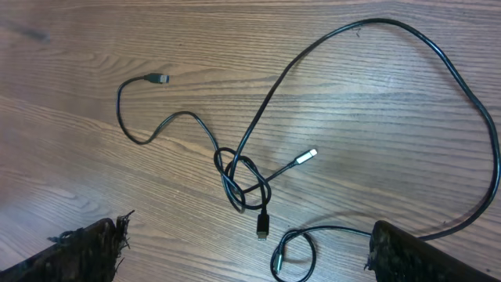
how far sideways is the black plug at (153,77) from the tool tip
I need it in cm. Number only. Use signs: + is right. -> -16.0
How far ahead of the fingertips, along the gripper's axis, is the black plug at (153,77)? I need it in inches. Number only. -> 13.9
